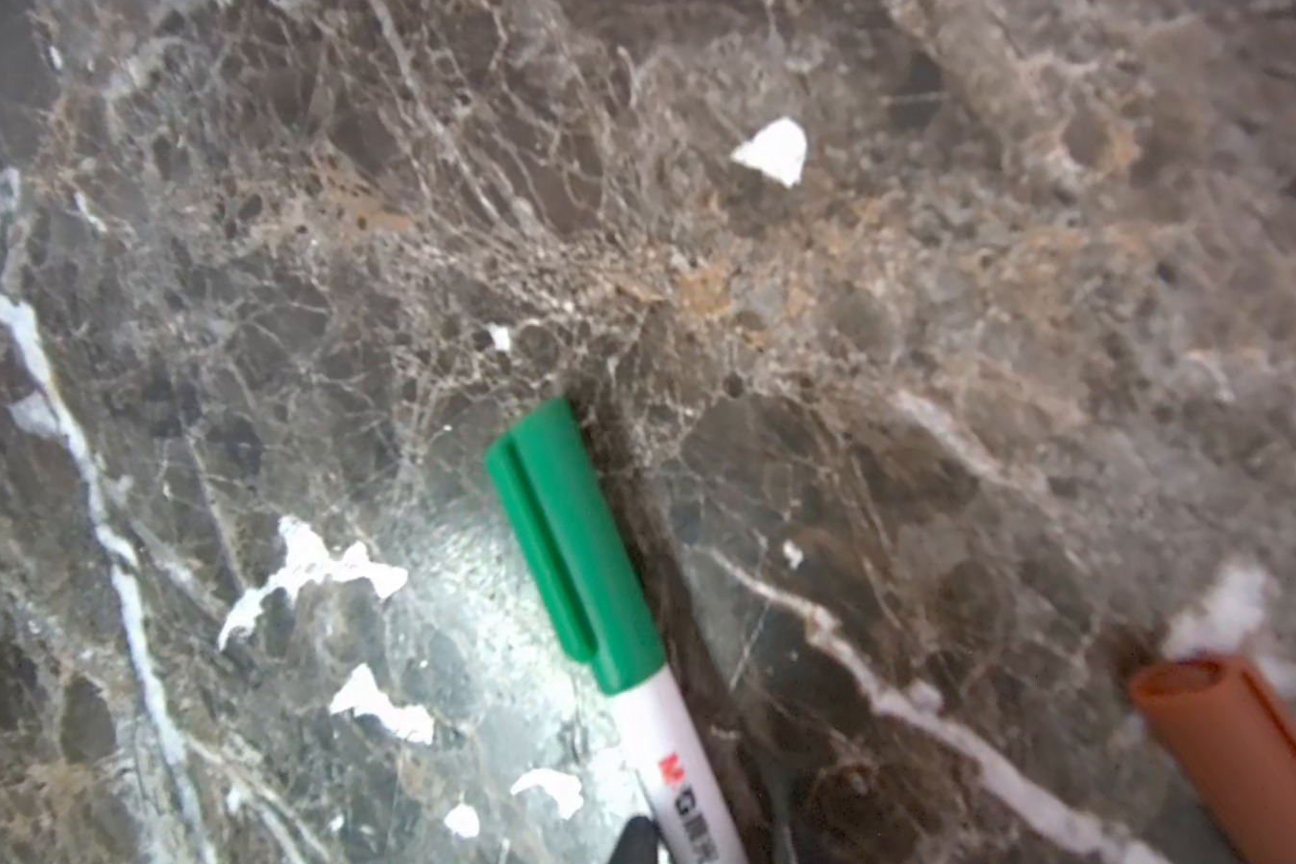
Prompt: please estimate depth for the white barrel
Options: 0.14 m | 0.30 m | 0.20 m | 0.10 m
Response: 0.10 m

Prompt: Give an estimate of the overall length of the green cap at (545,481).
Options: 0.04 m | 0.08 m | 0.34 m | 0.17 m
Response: 0.04 m

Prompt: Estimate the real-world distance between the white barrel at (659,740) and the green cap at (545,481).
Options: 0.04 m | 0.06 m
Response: 0.04 m

